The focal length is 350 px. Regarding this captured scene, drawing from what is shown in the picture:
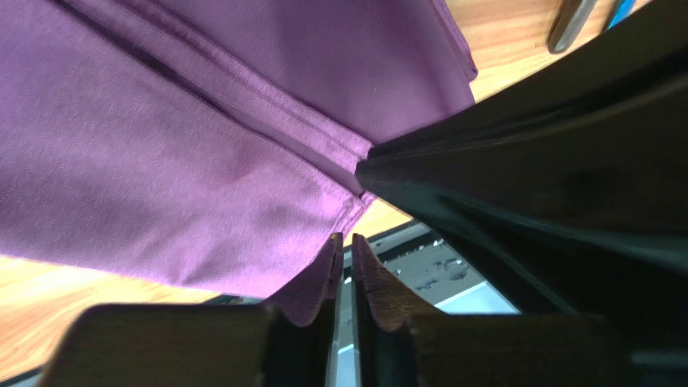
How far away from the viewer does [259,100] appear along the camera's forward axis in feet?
0.404

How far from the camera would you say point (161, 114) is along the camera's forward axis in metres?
0.113

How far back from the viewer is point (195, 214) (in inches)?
5.59

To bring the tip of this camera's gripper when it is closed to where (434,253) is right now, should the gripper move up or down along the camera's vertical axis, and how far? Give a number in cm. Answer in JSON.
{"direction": "down", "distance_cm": 2.6}

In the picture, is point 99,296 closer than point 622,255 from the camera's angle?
No

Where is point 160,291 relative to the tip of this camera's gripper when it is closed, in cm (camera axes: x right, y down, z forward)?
(-9.4, 2.8, 2.5)

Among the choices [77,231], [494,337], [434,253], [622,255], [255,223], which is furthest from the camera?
[434,253]

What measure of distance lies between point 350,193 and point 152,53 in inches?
3.79

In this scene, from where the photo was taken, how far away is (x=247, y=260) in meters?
0.162

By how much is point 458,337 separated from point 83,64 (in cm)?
11.6

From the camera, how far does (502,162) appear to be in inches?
2.48

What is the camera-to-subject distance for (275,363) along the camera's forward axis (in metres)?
0.037

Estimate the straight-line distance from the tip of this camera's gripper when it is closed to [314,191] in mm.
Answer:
27

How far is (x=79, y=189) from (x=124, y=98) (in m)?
0.037

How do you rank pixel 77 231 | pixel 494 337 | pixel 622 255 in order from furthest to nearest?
1. pixel 77 231
2. pixel 622 255
3. pixel 494 337

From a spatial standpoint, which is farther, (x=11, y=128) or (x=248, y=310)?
(x=11, y=128)

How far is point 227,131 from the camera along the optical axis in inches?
4.99

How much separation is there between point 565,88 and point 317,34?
0.082 m

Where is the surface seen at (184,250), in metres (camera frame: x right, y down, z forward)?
(-0.070, 0.023, 0.148)

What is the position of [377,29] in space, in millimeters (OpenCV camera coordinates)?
(10, -60, 124)

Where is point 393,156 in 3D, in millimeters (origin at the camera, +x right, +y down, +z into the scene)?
(13, -12, 100)

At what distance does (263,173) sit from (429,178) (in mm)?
83

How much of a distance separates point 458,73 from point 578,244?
0.095 meters

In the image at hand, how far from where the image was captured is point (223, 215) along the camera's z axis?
147mm

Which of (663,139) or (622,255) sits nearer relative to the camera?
(663,139)

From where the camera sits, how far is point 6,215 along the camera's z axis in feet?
0.359

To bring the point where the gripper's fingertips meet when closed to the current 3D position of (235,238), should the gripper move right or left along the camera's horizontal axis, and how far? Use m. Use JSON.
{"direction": "left", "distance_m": 0.050}
